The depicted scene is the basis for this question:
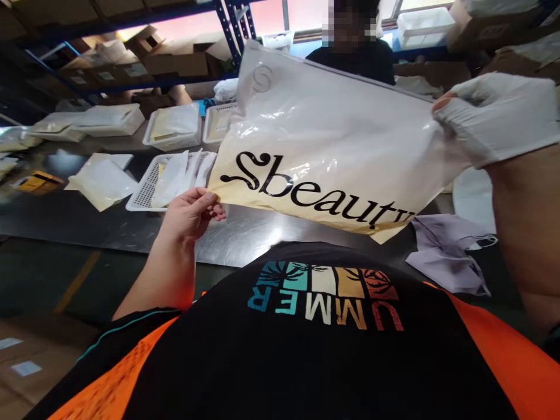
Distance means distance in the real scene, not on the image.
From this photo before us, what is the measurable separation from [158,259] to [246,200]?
0.187m

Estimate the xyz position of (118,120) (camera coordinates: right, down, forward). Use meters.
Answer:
(-0.999, -0.735, 1.131)

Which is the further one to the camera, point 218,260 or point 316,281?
point 218,260

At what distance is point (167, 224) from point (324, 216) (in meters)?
0.242

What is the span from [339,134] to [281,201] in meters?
0.137

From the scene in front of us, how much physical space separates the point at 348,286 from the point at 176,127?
4.021 ft

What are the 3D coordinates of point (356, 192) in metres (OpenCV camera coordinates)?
(0.106, -0.033, 0.260)

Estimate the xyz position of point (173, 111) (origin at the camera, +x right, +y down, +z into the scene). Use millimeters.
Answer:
(-620, -756, 1069)

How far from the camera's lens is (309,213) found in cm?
27.8

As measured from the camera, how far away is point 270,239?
733 millimetres

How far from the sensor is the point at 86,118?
44.90 inches

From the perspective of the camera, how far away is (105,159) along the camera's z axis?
107.2 cm

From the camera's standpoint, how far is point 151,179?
0.869 metres

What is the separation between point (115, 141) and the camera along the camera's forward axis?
4.273 feet

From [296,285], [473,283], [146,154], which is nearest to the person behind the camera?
[296,285]

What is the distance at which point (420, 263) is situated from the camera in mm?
556

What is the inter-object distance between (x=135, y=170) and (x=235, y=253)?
144.1 centimetres

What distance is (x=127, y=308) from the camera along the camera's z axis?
28.1cm

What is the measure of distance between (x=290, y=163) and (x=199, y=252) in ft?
2.169

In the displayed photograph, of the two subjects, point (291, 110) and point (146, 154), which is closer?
point (291, 110)

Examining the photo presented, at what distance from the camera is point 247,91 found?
0.220 metres

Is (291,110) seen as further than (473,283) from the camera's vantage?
No

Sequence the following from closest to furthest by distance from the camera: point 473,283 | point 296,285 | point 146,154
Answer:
point 296,285
point 473,283
point 146,154
